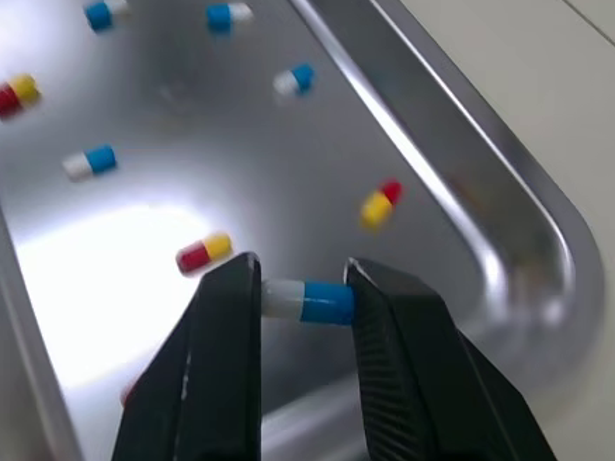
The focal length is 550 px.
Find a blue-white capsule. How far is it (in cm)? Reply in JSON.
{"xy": [90, 163], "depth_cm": 22.0}
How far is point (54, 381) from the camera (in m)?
0.181
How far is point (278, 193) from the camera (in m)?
0.219
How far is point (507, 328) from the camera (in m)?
0.193
